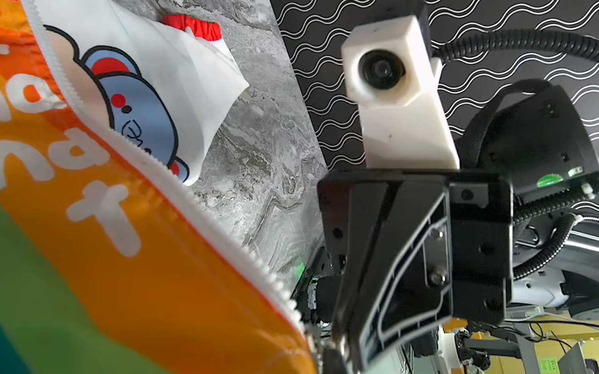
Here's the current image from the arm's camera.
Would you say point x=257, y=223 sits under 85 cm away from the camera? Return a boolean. true
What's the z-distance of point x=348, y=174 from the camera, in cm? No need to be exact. Estimated at 20 cm.
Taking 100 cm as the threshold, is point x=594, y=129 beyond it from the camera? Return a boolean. false
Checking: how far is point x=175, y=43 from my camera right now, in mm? It's 314 mm away.
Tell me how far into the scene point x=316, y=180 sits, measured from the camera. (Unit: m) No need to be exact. The depth is 0.67 m.
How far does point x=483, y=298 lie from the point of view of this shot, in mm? Roughly 170 mm.
